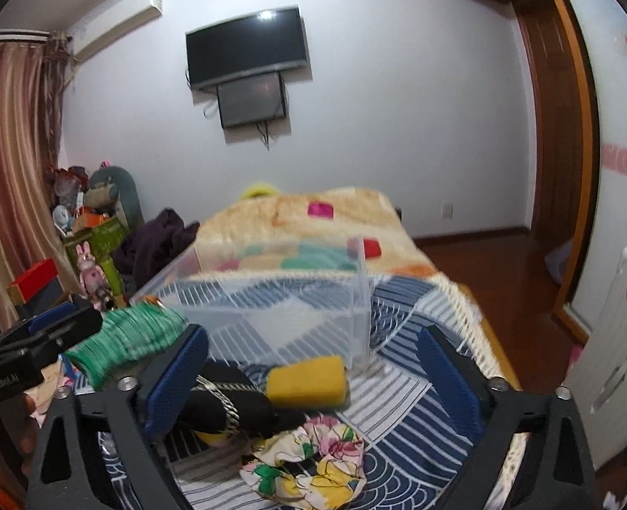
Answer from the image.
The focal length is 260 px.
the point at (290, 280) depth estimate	0.402 m
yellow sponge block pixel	(308, 380)
